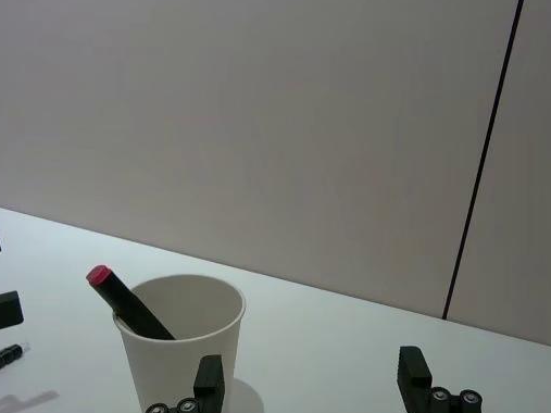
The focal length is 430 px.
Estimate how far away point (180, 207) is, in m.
0.579
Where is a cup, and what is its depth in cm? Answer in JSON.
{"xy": [198, 308], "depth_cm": 34.5}
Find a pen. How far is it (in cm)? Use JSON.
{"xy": [109, 286], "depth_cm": 27.0}
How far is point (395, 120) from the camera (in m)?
0.448
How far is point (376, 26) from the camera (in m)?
0.419
